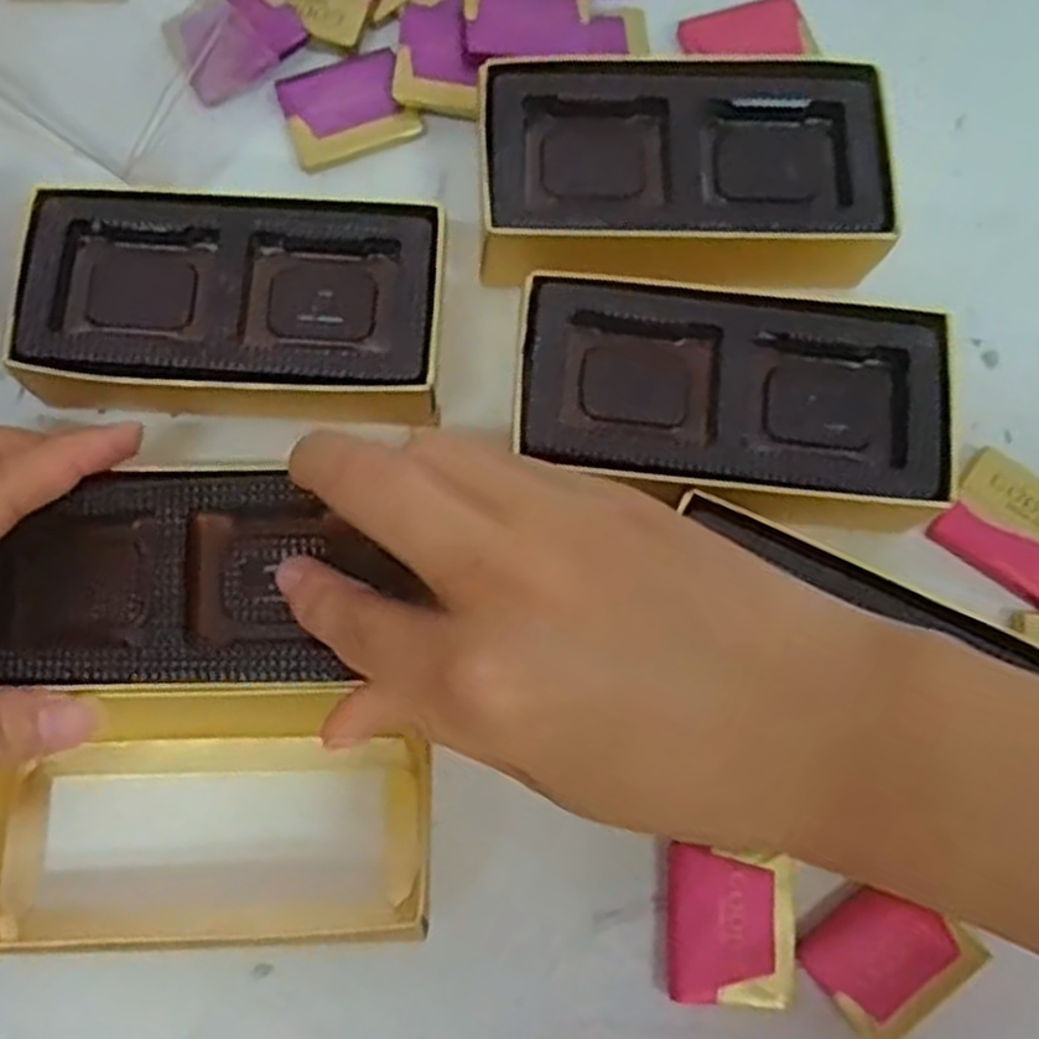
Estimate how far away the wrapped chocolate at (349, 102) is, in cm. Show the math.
Edges: (296, 156), (420, 114)
True span ≈ 4.1 cm
Apparent span = √((420 - 296)² + (156 - 114)²) = 131 px
Focal length ≈ 980 px
Depth = focal length × true span / apparent span = 980 × 4.1 / 131 = 30.7 cm
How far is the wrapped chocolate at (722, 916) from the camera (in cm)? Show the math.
Edges: (731, 853), (731, 1006)
True span ≈ 4.0 cm
Apparent span = 1006 - 853 = 153 px
Depth = focal length × true span / apparent span = 980 × 4.0 / 153 = 25.6 cm
